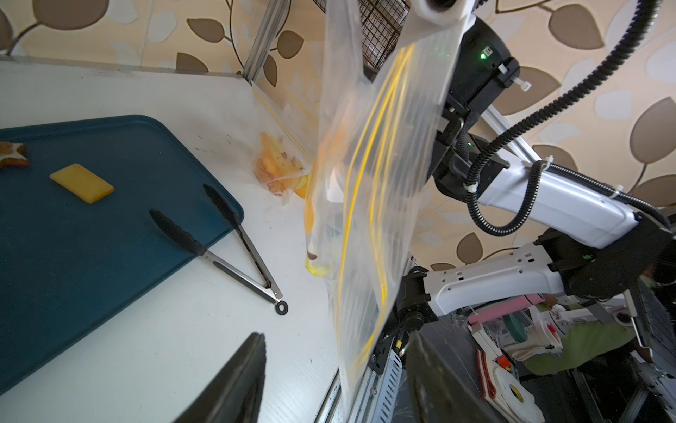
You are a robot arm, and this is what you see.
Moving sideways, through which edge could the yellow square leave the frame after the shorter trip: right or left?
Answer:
left
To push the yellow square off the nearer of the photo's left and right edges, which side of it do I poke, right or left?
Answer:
right
